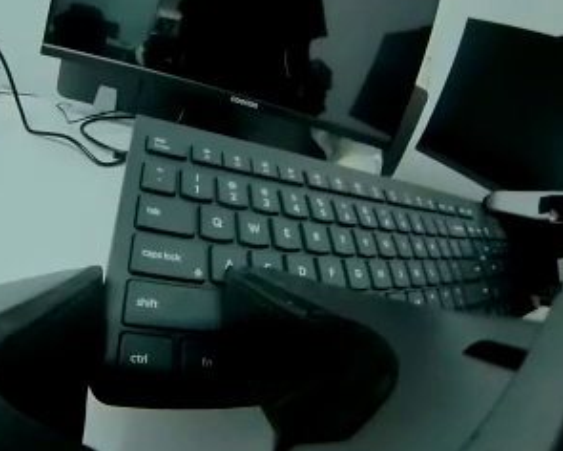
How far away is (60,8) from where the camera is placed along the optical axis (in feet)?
0.71

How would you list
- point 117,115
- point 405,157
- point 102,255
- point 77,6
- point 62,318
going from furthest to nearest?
point 405,157 > point 117,115 > point 77,6 > point 102,255 > point 62,318

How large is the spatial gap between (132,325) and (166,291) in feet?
0.05

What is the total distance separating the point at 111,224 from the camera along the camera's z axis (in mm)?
229

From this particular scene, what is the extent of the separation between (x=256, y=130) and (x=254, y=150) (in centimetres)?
45.2

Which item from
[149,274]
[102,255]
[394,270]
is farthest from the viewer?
[102,255]

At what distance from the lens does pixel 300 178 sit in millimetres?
131

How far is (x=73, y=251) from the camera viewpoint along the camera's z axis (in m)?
0.18

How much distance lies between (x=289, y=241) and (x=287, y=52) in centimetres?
36.5

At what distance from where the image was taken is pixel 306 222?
128mm

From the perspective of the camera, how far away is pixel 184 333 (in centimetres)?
9.5

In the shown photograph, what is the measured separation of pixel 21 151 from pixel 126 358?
11.68 inches

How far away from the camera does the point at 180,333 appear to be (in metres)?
0.09

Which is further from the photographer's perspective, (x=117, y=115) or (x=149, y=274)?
(x=117, y=115)

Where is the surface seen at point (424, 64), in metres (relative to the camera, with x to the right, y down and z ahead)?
(0.399, -0.376, 0.698)

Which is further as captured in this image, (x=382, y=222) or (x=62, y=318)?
(x=382, y=222)

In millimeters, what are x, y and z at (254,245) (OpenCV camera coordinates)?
(-10, 8, 114)

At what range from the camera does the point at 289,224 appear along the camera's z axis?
0.404 feet

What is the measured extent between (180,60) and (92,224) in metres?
0.26

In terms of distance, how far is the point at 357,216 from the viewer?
0.473 ft

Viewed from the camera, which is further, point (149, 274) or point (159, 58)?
point (159, 58)

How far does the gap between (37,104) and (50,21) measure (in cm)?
16.6

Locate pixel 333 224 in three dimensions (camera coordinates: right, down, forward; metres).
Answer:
(0.022, 0.000, 0.137)
